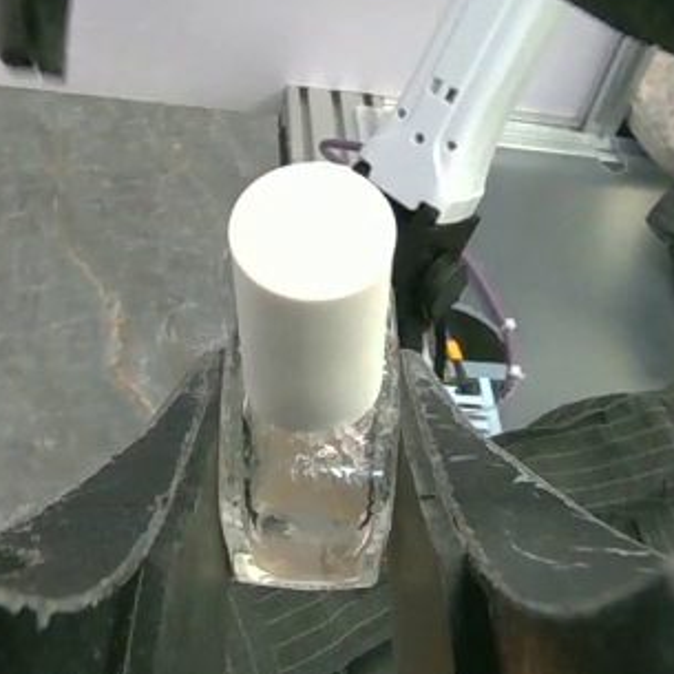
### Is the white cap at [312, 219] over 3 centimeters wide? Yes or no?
No

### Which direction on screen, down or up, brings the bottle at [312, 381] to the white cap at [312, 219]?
up

